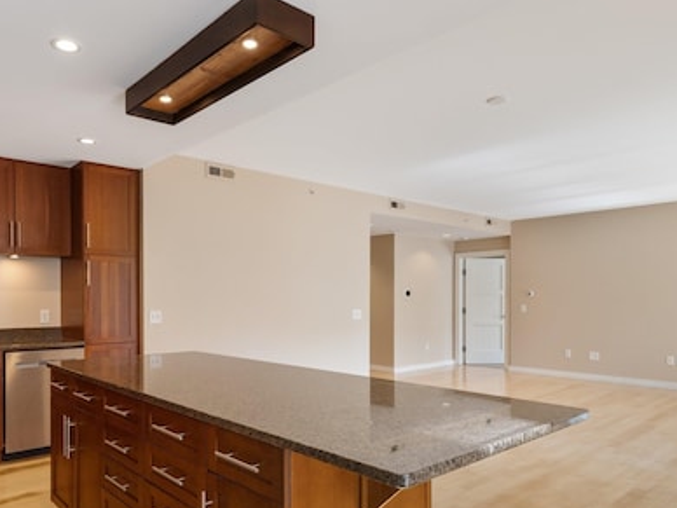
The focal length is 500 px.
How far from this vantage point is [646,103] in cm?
376

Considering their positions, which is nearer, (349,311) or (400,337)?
(349,311)

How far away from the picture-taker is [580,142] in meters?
4.63

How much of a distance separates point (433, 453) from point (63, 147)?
3.45 meters

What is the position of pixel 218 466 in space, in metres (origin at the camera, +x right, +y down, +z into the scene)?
(-0.37, 0.66, 1.48)

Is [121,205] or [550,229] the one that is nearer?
[121,205]

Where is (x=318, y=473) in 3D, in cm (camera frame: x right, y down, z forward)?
(-6, 61, 135)

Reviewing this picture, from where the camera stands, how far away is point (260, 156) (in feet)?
15.6

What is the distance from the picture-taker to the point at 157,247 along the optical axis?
14.2 feet

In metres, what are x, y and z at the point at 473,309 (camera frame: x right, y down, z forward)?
(2.36, 1.04, 9.49)

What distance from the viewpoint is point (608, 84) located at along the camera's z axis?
3398mm

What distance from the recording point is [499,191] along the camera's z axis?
6.55 m

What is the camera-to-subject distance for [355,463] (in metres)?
1.12

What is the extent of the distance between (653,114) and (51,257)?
4.79 m

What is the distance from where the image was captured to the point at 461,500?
3212 mm

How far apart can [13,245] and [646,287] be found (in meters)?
8.04

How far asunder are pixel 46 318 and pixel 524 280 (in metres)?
7.44

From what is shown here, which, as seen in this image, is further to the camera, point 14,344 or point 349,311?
point 349,311

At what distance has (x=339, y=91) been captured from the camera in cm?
330

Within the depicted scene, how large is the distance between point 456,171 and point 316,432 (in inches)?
179

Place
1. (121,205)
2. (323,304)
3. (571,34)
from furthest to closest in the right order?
(323,304)
(121,205)
(571,34)

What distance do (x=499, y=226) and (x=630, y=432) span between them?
176 inches

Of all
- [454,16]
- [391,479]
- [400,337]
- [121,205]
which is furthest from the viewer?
[400,337]
